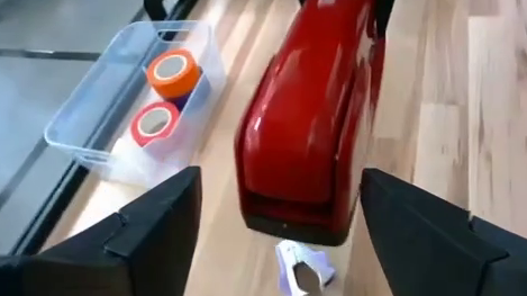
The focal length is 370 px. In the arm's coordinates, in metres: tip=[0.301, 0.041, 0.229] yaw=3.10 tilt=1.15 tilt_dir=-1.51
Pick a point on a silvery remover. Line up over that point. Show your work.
Silvery remover: pixel (301, 271)
Spot straight below the gripper: (286, 191)
Gap right in the picture ≈ -0.019 m (measured in the arm's xy plane; from this camera angle, the point appears right of the landing spot)
Gap up in the picture ≈ 0.067 m (measured in the arm's xy plane; from this camera angle, the point appears below the landing spot)
Picture right, in the arm's axes = (cos(yaw), sin(yaw)) = (cos(3.10), sin(3.10)) = (-0.999, 0.042)
Picture up, in the arm's axes = (-sin(yaw), cos(yaw)) = (-0.042, -0.999)
Move = gap right * picture right + gap up * picture up = -0.019 * (-0.999, 0.042) + 0.067 * (-0.042, -0.999) = (0.016, -0.068) m
Goal = tip + move = (0.301, 0.041) + (0.016, -0.068) = (0.317, -0.027) m
Length of the move = sqrt(0.016^2 + (-0.068)^2) = 0.070 m
Lined up before moving (within 0.02 m)? 0.070 >= 0.02, so no
